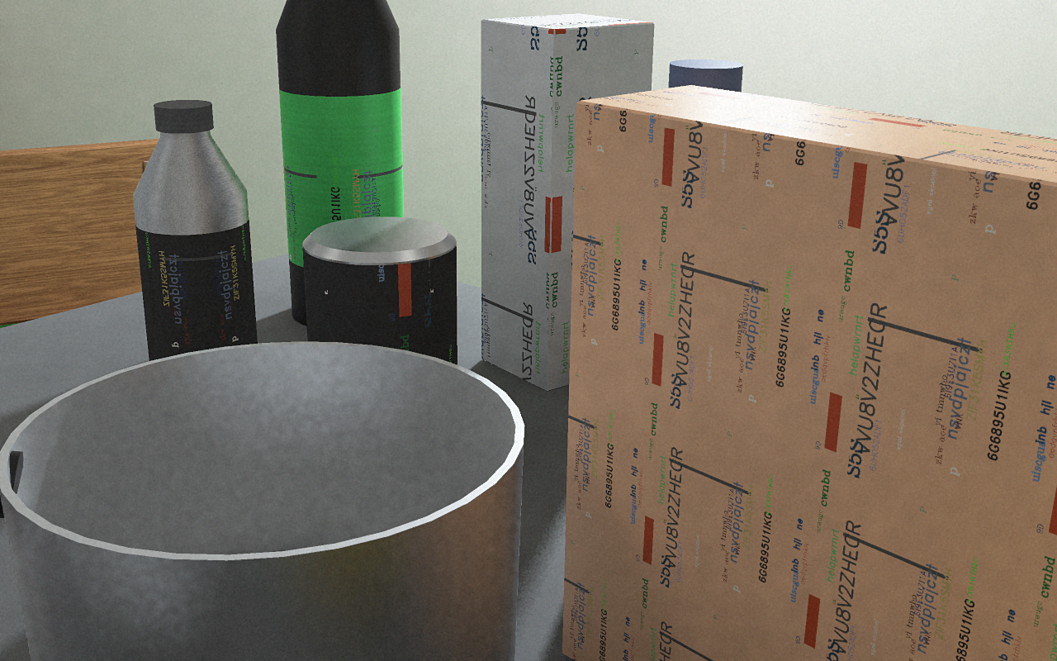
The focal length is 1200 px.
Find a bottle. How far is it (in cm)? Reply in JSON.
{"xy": [193, 239], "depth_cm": 63.5}
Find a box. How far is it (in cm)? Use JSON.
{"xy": [541, 173], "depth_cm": 64.7}
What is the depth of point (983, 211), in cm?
28.6
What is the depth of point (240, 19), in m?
3.087
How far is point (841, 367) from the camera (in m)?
0.326
